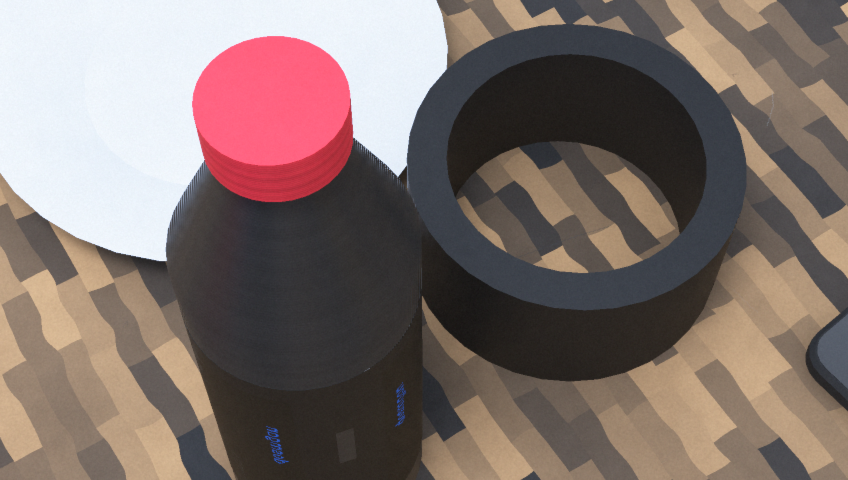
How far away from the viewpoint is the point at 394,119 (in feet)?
1.542

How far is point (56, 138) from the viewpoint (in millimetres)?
469

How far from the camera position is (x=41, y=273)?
456 mm

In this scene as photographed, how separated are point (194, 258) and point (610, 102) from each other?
194 mm

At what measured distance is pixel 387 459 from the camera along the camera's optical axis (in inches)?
14.91

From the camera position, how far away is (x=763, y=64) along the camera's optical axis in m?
0.497

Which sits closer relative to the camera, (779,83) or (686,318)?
(686,318)

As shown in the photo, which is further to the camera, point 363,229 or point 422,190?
point 422,190

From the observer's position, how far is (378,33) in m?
0.491

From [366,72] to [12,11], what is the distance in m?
0.123

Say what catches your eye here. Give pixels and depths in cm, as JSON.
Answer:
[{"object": "bottle", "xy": [299, 273], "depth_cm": 29.2}]

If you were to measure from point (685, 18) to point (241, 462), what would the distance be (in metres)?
0.233

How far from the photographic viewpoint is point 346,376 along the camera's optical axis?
1.051ft

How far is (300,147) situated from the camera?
26.7 cm

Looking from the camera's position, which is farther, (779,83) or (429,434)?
(779,83)

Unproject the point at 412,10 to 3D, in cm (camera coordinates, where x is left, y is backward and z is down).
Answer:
(0.4, -49.1, -7.8)

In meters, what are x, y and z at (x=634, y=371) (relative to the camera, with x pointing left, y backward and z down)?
(-0.064, -0.440, 0.040)

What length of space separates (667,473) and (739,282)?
0.070 metres
